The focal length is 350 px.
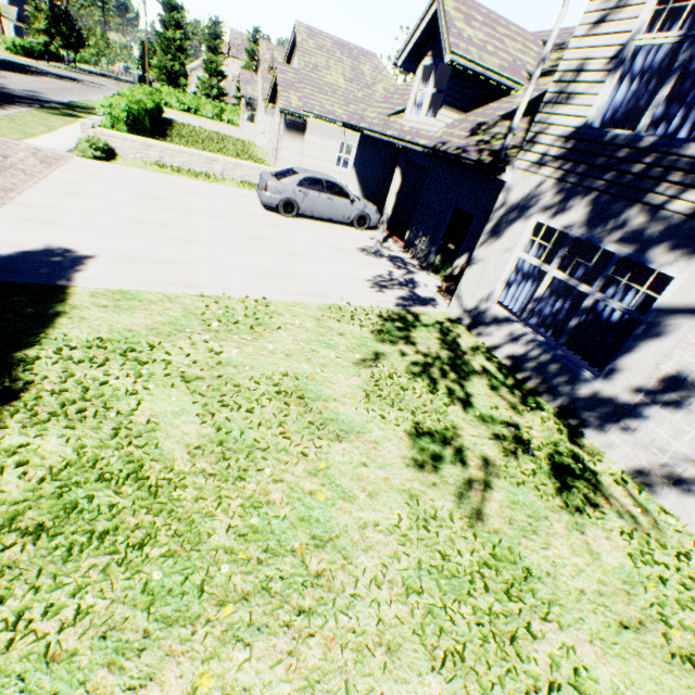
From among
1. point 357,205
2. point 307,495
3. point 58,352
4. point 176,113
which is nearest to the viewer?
point 307,495

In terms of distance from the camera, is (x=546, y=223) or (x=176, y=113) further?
(x=176, y=113)

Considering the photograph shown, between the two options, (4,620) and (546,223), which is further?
(546,223)

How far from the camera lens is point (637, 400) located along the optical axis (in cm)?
531

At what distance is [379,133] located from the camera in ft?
40.0

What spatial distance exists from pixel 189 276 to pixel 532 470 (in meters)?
7.06

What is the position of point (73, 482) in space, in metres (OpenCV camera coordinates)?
(-2.56, 1.26, 3.24)

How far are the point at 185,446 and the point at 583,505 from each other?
16.8 feet

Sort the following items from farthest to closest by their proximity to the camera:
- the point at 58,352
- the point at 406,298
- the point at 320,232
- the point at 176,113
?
the point at 176,113
the point at 320,232
the point at 406,298
the point at 58,352

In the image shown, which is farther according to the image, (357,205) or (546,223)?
(357,205)

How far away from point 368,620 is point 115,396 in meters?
3.64

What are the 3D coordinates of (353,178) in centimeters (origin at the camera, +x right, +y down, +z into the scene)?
(28, -781, 1608)

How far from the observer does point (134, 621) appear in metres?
2.55

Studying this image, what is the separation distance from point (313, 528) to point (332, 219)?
40.0 ft

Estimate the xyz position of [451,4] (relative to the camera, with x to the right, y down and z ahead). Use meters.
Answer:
(2.70, -8.93, 9.05)

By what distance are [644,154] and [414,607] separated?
6918 millimetres

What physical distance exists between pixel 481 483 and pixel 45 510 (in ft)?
15.2

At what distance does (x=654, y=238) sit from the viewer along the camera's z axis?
517 cm

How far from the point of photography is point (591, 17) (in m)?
6.02

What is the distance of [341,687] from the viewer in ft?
8.32

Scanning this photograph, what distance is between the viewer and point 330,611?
2.91 metres

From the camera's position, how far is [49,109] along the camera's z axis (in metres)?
18.6

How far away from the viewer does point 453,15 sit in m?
9.00
